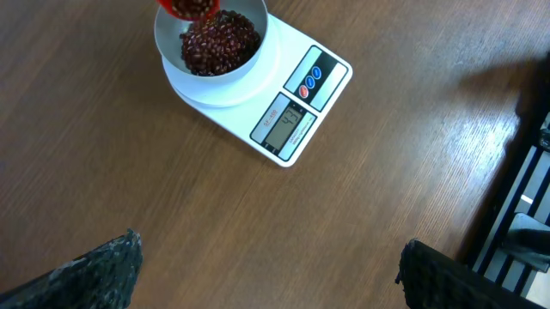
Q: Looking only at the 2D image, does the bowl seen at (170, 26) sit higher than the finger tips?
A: Yes
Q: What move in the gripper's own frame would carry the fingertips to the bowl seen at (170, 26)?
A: Left by 11.8 centimeters, then up by 6.5 centimeters, then forward by 27.2 centimeters
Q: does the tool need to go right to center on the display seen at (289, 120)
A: Yes
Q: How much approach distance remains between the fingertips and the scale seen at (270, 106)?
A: Around 25.8 centimeters
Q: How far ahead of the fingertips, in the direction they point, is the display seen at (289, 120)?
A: Around 25.1 centimeters
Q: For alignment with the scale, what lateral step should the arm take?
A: Left by 0.6 centimeters
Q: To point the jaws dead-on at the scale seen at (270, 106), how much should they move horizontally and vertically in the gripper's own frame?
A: Left by 0.6 centimeters, then down by 2.4 centimeters
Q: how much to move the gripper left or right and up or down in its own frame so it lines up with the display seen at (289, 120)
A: Right by 1.7 centimeters, then down by 3.9 centimeters
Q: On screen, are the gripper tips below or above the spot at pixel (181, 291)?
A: Above
